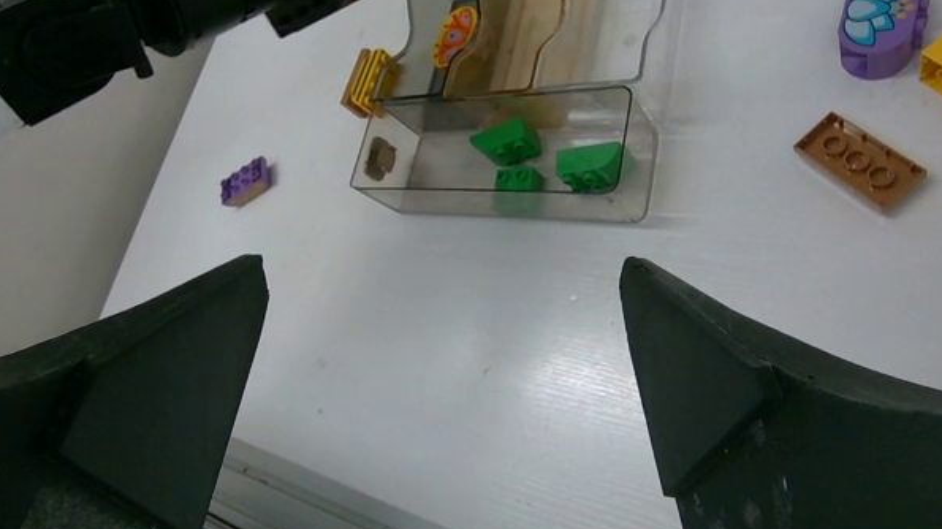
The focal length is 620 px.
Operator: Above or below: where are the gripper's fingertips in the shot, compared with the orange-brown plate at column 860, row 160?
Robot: Below.
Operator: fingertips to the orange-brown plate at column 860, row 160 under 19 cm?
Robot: Nope.
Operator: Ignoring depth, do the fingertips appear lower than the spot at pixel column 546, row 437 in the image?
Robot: Nope.
